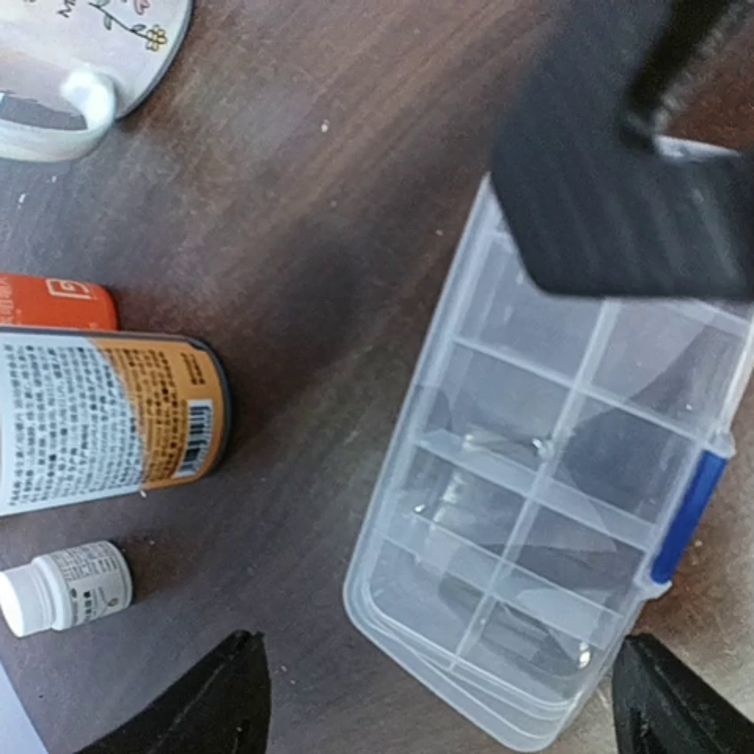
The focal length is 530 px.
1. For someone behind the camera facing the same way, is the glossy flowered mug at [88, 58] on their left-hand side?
yes
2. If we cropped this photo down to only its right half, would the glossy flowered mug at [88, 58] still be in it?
no
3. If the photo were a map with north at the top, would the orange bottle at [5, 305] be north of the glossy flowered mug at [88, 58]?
no
